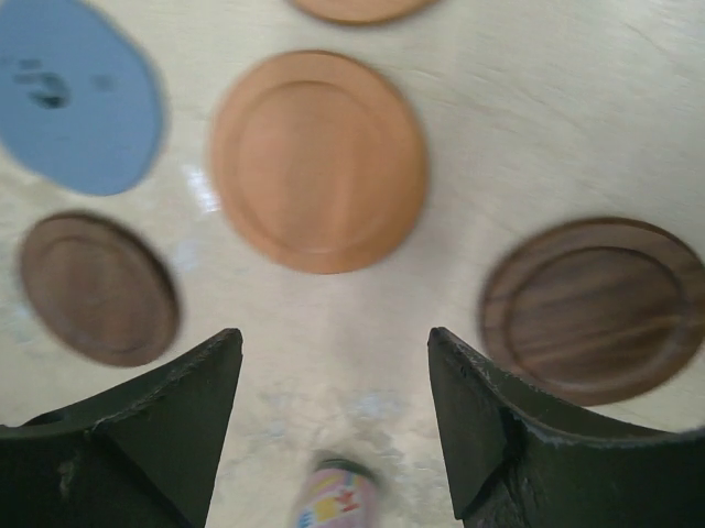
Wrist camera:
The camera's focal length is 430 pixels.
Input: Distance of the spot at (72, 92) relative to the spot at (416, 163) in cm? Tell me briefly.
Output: Just about 15 cm.
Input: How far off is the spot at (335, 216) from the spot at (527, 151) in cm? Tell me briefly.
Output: Best guess: 8 cm.
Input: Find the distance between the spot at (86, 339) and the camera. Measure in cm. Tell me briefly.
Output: Maybe 24 cm.
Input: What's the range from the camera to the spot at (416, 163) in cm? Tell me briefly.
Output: It's about 16 cm away.
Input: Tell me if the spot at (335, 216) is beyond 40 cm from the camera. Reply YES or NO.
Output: NO
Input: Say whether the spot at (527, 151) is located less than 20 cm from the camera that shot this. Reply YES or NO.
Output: YES
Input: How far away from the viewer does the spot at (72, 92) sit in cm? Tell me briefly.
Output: Somewhere near 18 cm.
